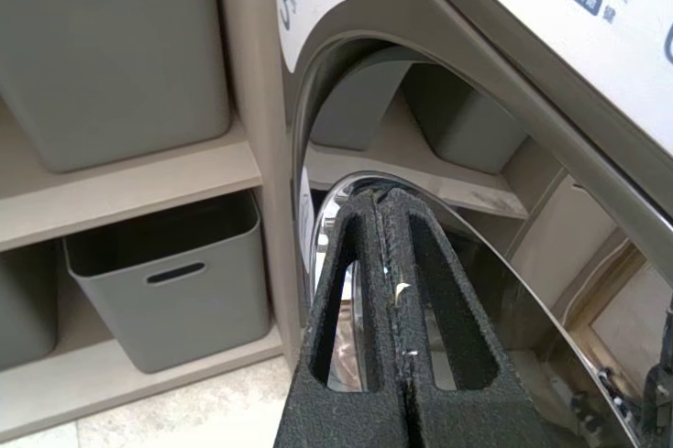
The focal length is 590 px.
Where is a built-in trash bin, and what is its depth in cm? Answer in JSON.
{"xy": [166, 267], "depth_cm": 79.3}
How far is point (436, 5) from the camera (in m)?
0.193
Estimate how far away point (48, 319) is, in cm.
99.9
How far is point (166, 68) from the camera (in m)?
0.655
